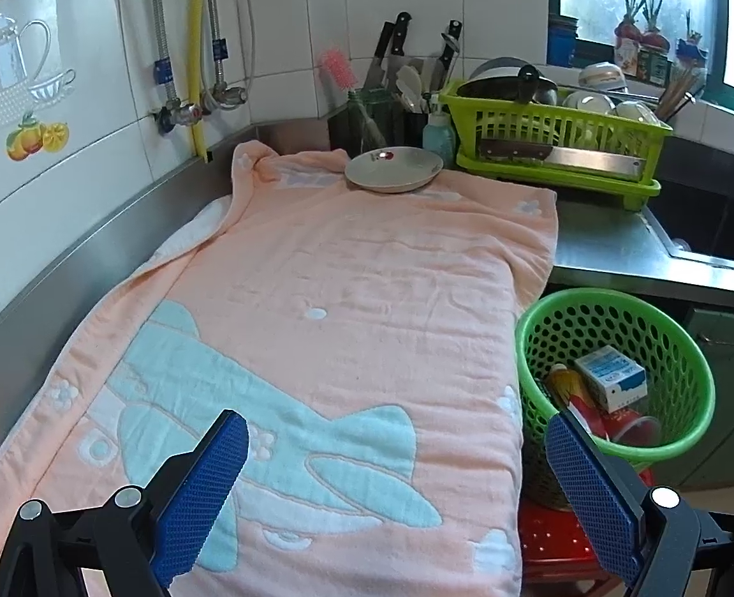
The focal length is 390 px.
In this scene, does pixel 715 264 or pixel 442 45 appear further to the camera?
pixel 442 45

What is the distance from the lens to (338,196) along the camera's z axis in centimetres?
67.8

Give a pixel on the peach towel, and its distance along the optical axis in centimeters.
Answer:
(330, 290), 47.2 centimeters

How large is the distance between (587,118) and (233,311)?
613 millimetres

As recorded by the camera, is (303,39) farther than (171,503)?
Yes

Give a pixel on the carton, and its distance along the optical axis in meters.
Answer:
[611, 382], 0.418 meters

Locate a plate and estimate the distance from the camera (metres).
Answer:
[394, 170], 0.732 metres

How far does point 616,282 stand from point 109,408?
65.8 cm

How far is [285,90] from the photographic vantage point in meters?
0.731

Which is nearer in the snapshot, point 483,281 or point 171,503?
point 171,503

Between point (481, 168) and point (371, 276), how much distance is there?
1.038 ft

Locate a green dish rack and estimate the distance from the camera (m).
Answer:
(553, 117), 0.549 m

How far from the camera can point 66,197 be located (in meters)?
0.391

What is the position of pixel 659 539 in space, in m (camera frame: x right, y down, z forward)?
(0.055, 0.046, 0.049)

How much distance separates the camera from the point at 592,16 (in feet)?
2.232

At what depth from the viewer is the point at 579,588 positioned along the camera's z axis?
1.669 feet

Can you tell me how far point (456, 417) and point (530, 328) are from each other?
7.77 inches

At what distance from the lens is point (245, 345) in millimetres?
408

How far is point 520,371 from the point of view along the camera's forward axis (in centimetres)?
39.1

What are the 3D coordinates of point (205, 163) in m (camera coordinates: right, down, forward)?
(-0.292, -0.241, 0.635)

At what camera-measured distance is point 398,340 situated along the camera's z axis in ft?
1.292

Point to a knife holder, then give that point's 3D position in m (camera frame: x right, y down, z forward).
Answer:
[387, 117], at (0.039, -0.393, 0.794)
